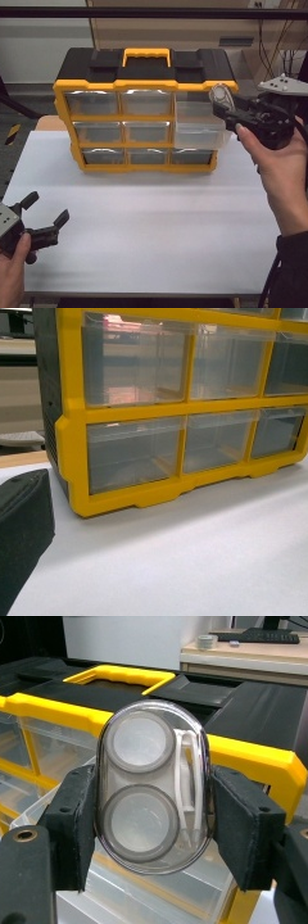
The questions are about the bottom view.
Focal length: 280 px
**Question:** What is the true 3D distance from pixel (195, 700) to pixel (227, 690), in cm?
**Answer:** Roughly 5.9 cm.

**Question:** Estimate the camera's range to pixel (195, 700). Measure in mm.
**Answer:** It's about 252 mm away.

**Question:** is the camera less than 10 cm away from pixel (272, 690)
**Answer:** no

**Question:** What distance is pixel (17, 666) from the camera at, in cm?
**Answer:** 36.2 cm, roughly.

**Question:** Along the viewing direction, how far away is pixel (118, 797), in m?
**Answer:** Roughly 0.085 m.

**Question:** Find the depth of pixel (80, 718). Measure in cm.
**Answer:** The camera is 23.1 cm from pixel (80, 718).

